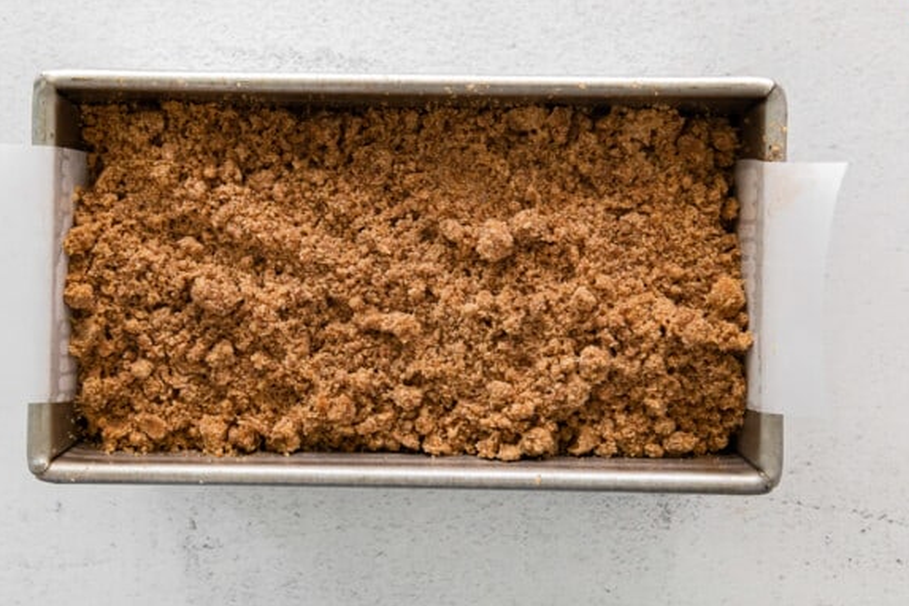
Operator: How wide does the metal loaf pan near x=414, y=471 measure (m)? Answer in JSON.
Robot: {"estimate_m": 0.129}
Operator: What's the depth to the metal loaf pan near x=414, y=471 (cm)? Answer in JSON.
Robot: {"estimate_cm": 31.2}
